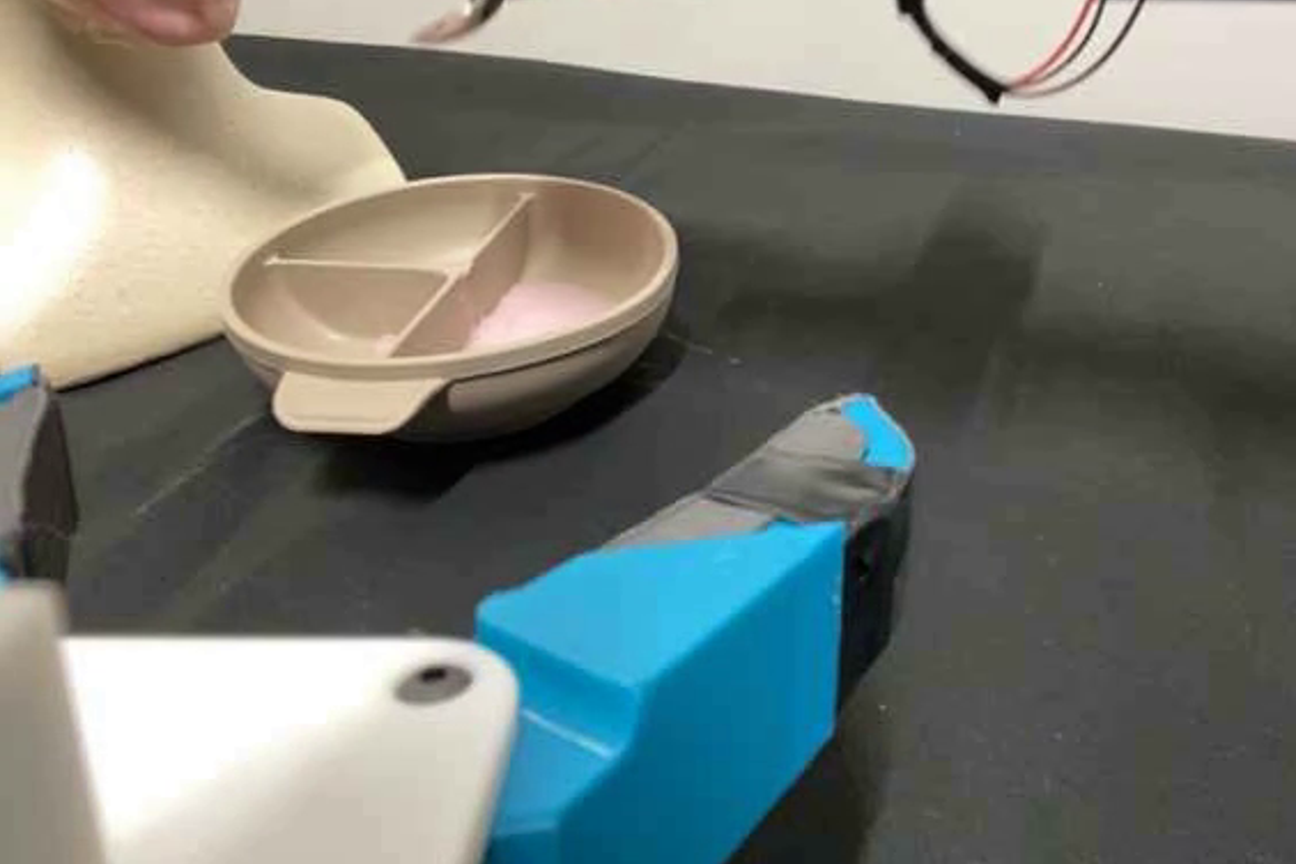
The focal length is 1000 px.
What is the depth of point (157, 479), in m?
0.355
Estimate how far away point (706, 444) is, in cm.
36.1
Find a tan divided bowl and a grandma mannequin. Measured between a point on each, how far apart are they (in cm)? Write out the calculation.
Tan divided bowl: pixel (355, 309), depth ~ 41.7 cm
Grandma mannequin: pixel (145, 164), depth ~ 42.7 cm
Difference across the image ~ 11.0 cm
Depth difference = 42.7 - 41.7 = 1.0 cm
Distance = sqrt(difference across the image**2 + depth difference**2) = sqrt(11.0**2 + 1.0**2) = 11.0 cm
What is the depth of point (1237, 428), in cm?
35.6
